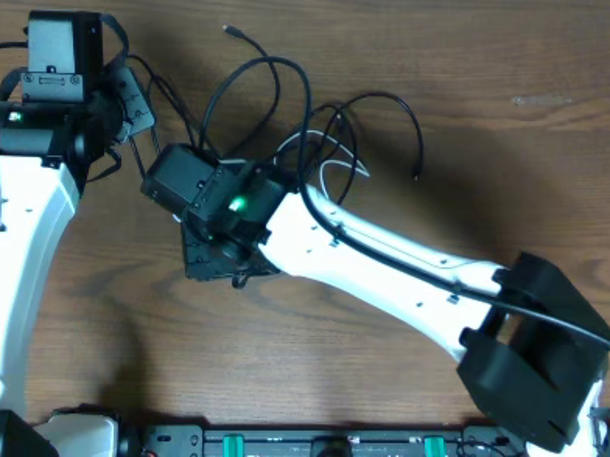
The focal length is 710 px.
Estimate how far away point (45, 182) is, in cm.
49.5
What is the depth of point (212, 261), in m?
0.728
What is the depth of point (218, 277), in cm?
73.1
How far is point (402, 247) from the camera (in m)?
0.498
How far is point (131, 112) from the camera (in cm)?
69.9
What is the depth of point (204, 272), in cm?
72.3
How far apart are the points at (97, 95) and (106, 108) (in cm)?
1.6
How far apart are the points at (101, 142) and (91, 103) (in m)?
0.051
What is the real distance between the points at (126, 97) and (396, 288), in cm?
34.6
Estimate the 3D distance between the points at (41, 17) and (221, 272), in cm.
30.8
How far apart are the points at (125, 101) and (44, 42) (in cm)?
14.1
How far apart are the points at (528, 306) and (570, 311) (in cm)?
6.0
